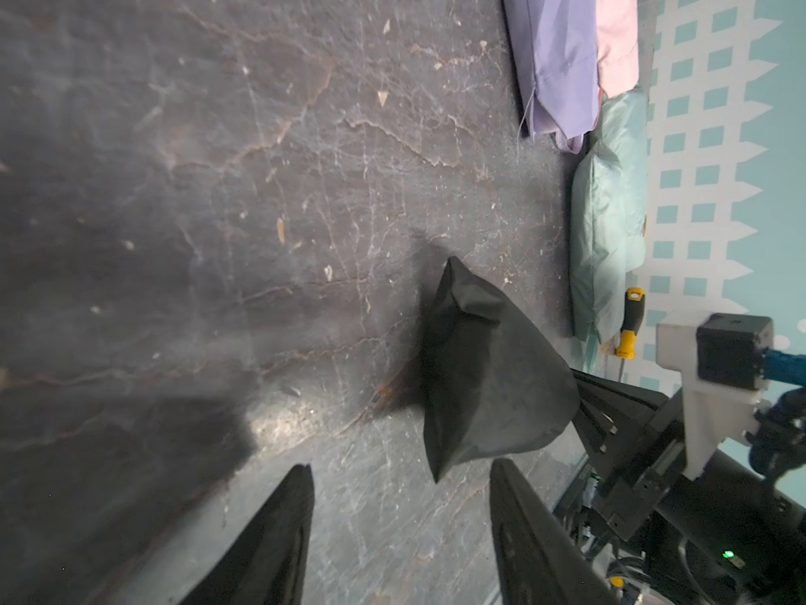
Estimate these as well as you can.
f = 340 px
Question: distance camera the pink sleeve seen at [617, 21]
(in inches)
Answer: About 9.6 in.

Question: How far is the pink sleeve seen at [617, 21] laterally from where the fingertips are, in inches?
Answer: 6.2 in right.

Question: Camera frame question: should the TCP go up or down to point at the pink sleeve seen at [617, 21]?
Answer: Up.

